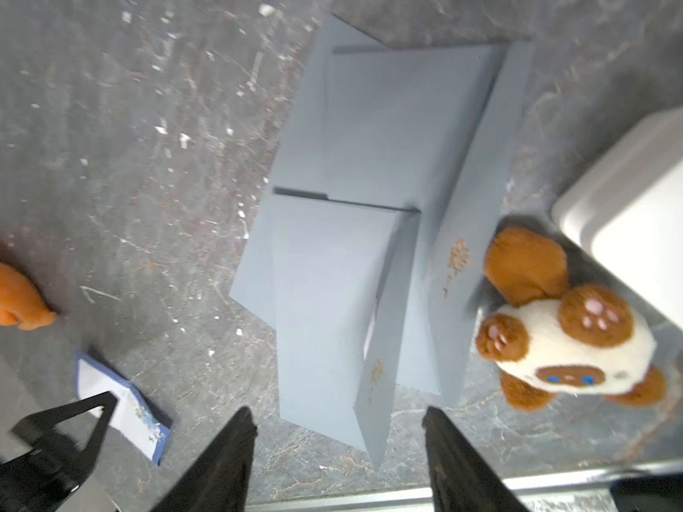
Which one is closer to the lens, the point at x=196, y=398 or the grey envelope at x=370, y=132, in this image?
The grey envelope at x=370, y=132 is closest.
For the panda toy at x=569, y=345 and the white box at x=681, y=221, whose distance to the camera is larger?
The panda toy sits farther back.
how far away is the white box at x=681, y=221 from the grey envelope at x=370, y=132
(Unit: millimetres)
Around 149 mm, point to point.
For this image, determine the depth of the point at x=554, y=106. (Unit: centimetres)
15.1 cm, roughly.
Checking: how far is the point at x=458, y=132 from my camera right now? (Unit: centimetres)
It's 16.6 cm away.
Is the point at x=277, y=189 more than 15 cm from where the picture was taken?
yes
